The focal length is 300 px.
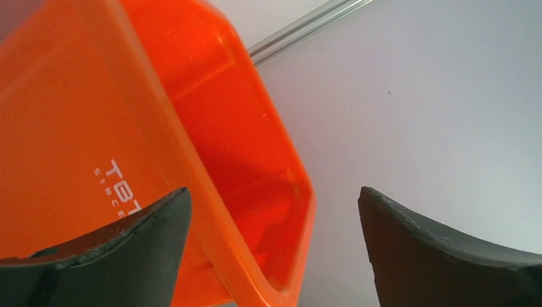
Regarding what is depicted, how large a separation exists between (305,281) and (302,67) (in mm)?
424

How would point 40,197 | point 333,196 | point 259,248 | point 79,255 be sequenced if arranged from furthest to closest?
point 333,196, point 259,248, point 40,197, point 79,255

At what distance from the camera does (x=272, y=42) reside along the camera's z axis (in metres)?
0.61

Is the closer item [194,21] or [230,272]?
[230,272]

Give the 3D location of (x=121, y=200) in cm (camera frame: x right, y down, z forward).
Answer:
(-10.2, 3.2, 20.7)

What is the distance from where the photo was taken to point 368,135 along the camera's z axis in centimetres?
55.9

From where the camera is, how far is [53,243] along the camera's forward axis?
0.23 meters

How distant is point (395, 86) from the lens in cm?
54.8

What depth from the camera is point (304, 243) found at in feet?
1.03

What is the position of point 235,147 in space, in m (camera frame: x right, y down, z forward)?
(-0.055, -0.009, 0.470)

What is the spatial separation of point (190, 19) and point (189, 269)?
11.52 inches

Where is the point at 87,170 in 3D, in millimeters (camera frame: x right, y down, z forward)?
(-127, 12, 211)

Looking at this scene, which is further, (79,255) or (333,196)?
(333,196)

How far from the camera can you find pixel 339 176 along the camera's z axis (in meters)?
0.57

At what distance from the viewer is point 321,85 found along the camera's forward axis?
1.950 ft

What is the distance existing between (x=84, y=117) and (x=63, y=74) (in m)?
0.03

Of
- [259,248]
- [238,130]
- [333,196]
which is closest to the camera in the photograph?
[259,248]

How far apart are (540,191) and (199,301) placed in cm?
54.4

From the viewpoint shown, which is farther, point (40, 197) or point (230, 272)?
point (40, 197)

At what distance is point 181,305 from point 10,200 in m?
0.16

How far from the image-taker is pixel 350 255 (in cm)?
55.7

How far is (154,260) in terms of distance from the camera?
10.5 cm

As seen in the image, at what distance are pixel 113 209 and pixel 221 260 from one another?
87mm
